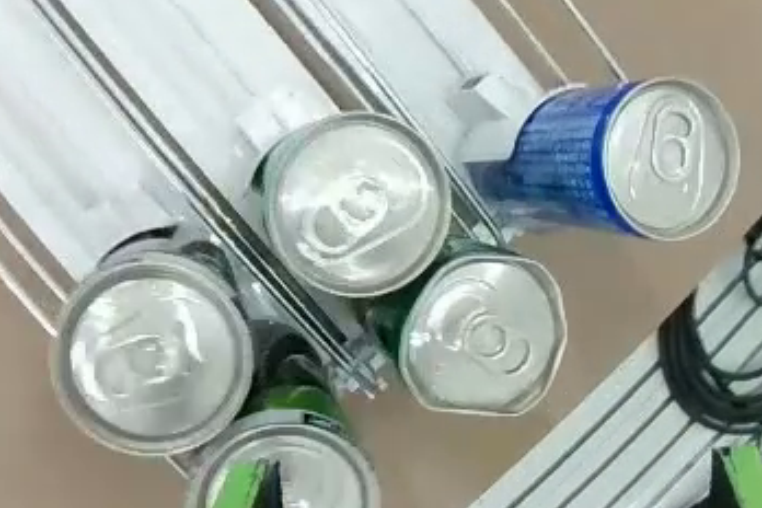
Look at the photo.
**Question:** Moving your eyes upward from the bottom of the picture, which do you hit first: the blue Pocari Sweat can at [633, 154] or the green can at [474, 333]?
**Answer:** the green can

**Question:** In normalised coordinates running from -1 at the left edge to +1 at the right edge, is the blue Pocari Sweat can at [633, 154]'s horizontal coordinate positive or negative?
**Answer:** positive

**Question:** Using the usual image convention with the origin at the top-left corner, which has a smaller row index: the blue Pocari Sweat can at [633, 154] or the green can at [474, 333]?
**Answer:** the blue Pocari Sweat can

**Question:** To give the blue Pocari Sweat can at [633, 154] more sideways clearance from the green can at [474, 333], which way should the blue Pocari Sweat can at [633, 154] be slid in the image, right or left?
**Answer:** right

